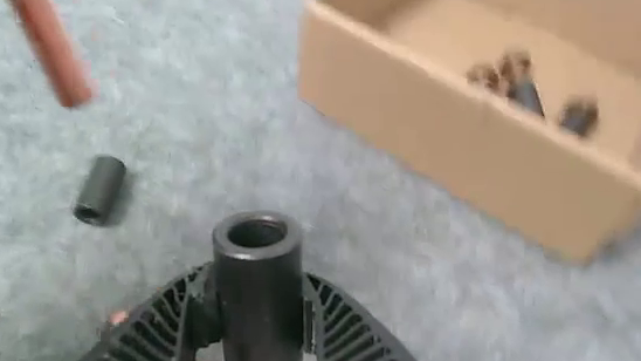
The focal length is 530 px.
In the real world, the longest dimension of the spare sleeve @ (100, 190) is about 4 centimetres.
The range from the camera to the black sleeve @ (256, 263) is 11 centimetres.
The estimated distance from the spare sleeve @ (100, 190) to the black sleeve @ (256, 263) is 18 centimetres.
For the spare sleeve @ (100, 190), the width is 2 centimetres.
